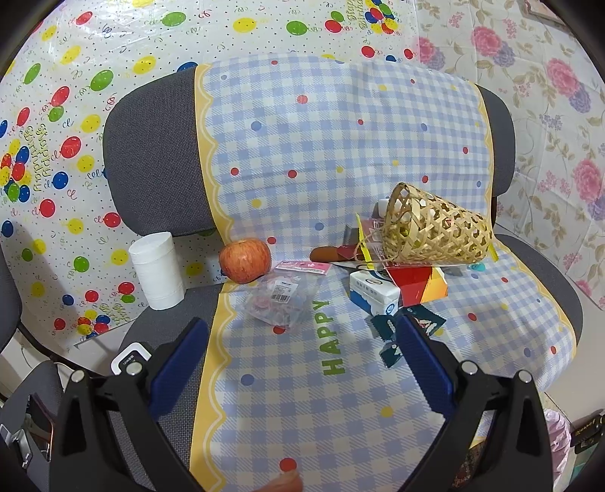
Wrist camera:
Prompt: Do you know how wide the apple seen at 244,260 is? (Unit: cm)
Response: Best guess: 8.1 cm.

Prompt: Estimate the camera's range to the basket seen at 425,228. (Unit: cm)
Response: Depth: 21.9 cm.

Prompt: dist the apple seen at 244,260 to the basket seen at 425,228? (Unit: cm)
Response: Somewhere around 24.9 cm.

